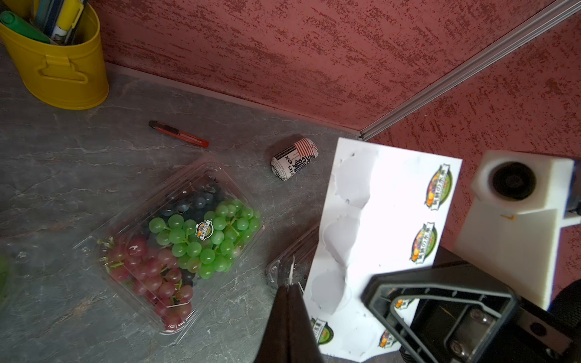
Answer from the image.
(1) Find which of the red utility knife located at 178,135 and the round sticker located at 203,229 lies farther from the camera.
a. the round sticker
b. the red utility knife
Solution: b
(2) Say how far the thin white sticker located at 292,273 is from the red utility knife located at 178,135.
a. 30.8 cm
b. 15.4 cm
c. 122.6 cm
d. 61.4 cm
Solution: a
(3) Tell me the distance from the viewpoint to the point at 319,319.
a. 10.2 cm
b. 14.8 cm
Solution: a
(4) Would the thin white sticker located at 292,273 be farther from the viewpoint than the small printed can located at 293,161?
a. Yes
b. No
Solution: b
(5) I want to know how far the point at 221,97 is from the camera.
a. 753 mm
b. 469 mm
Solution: b
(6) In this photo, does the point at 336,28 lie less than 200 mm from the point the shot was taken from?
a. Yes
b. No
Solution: b
